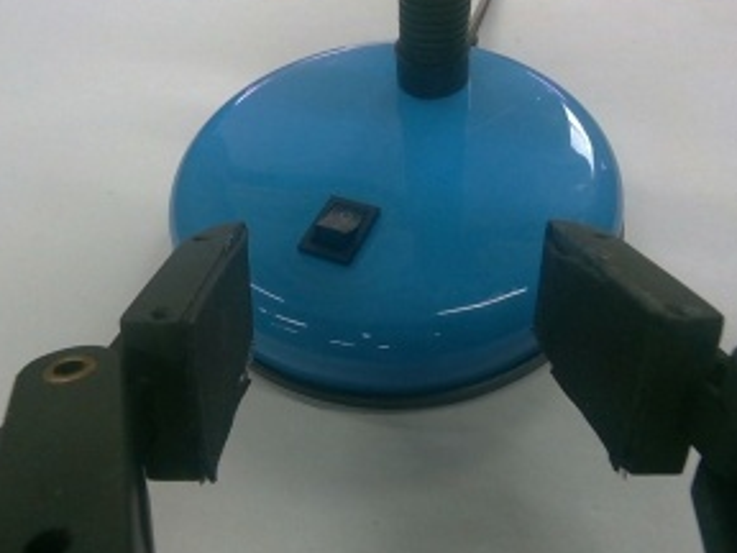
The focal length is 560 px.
Point (x=374, y=8) nearer to the lens than point (x=49, y=131)? Reply YES or NO. Answer: NO
By how much does the camera's distance to point (x=113, y=282) exceed its distance to point (x=400, y=428)? A rough figure will do. Say it as you would aloud. Answer: three centimetres
How far back from the lens is point (x=364, y=78)? A rough figure will do. Say it as you would aloud. Answer: twenty centimetres
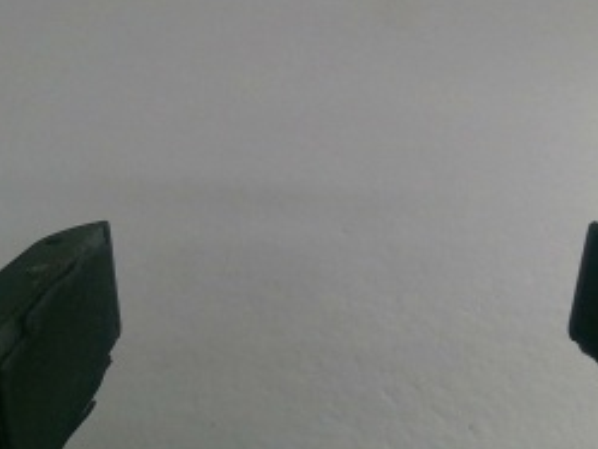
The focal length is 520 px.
Point (x=323, y=207) nearer to the lens than point (x=512, y=169)? Reply YES or NO. Answer: YES
By how much does the camera's distance to point (x=272, y=174) exceed its distance to point (x=397, y=385)? A rough figure will do. Say it as you would aloud. Answer: four centimetres
How far back from the lens is point (x=457, y=294)? A rough figure will do. Say it as you would aloud. Answer: seventeen centimetres
